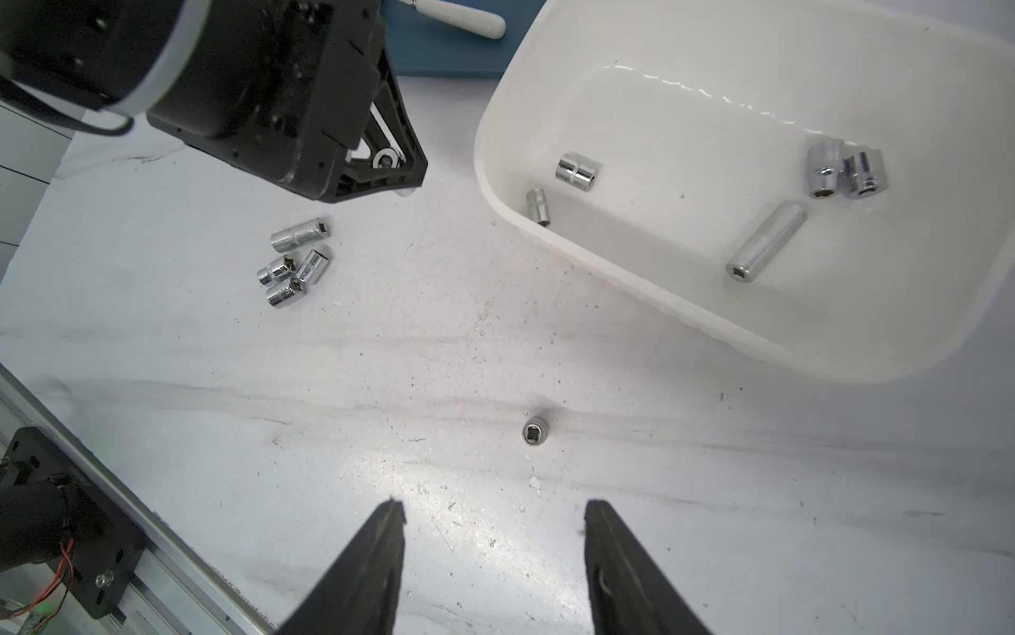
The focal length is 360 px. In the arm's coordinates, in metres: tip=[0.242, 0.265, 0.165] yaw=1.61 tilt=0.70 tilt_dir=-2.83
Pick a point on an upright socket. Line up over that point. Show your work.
Upright socket: at (532, 432)
Spot straight below the gripper: (548, 446)
Offset right in the image: about -0.008 m
Offset up in the image: about 0.009 m
Image right, in the arm's axes = (cos(yaw), sin(yaw)) = (cos(1.61), sin(1.61)) = (-0.039, 0.999)
Image up, in the arm's axes = (-sin(yaw), cos(yaw)) = (-0.999, -0.039)
Move = offset right * image right + offset up * image up = -0.008 * (-0.039, 0.999) + 0.009 * (-0.999, -0.039) = (-0.009, -0.008) m
Target = tip + move = (0.242, 0.265) + (-0.009, -0.008) = (0.233, 0.257) m
Length of the move = sqrt((-0.009)^2 + (-0.008)^2) = 0.012 m
Already lined up (within 0.02 m)? 0.012 < 0.02, so yes
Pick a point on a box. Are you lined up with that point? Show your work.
Box: at (664, 159)
Spot straight below the gripper: (548, 446)
Offset right in the image: about 0.087 m
Offset up in the image: about 0.182 m
Image right, in the arm's axes = (cos(yaw), sin(yaw)) = (cos(1.61), sin(1.61)) = (-0.039, 0.999)
Image up, in the arm's axes = (-sin(yaw), cos(yaw)) = (-0.999, -0.039)
Move = offset right * image right + offset up * image up = 0.087 * (-0.039, 0.999) + 0.182 * (-0.999, -0.039) = (-0.185, 0.080) m
Target = tip + move = (0.242, 0.265) + (-0.185, 0.080) = (0.057, 0.345) m
Length of the move = sqrt((-0.185)^2 + 0.080^2) = 0.202 m
Lined up (within 0.02 m)? 0.202 >= 0.02, so no
